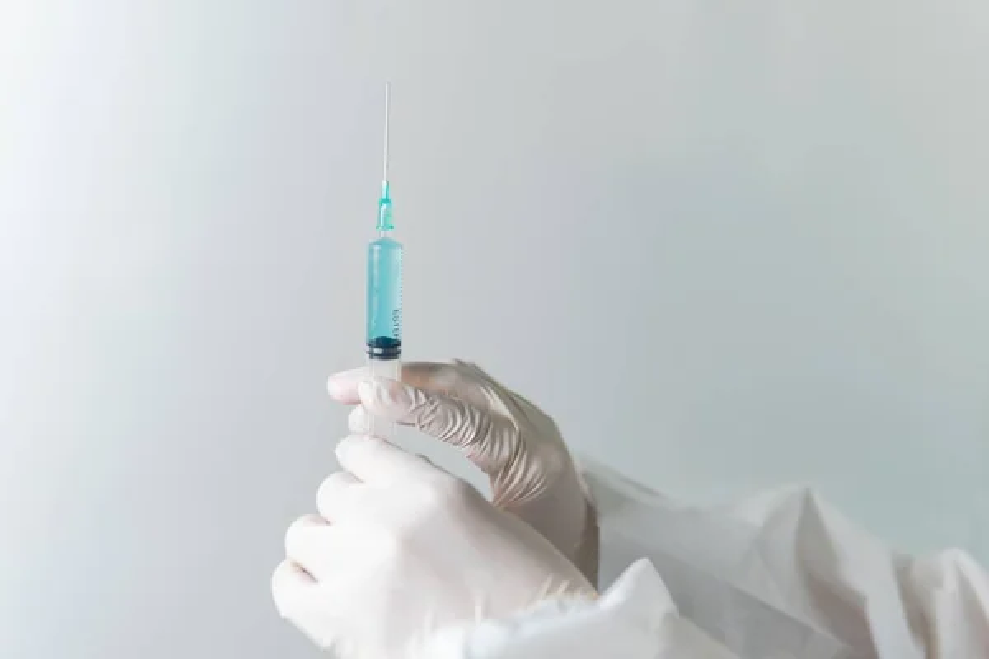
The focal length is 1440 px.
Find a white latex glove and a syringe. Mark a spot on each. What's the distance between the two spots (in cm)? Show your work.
White latex glove: at (490, 444), depth ≈ 56.6 cm
Syringe: at (384, 289), depth ≈ 55.2 cm
Offset in the image plane ≈ 7.3 cm
Depth offset = 56.6 - 55.2 = 1.4 cm
Distance = sqrt(offset in the image plane^2 + depth offset^2) = sqrt(7.3^2 + 1.4^2) = 7.4 cm
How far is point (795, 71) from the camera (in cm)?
71.3
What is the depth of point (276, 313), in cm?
65.0
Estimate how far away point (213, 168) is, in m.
0.637
